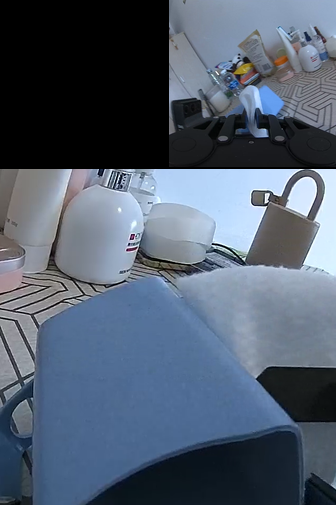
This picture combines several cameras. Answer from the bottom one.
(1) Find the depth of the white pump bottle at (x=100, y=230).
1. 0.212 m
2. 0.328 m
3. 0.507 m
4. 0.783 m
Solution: 2
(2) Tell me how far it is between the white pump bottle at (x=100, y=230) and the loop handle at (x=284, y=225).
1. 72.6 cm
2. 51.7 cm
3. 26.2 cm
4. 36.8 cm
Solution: 3
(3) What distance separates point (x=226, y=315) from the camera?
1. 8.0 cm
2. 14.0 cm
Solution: 2
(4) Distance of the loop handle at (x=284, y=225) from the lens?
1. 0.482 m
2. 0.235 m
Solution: 1
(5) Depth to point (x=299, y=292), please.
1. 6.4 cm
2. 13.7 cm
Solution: 2
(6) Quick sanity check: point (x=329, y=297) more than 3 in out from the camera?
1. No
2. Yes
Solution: 2
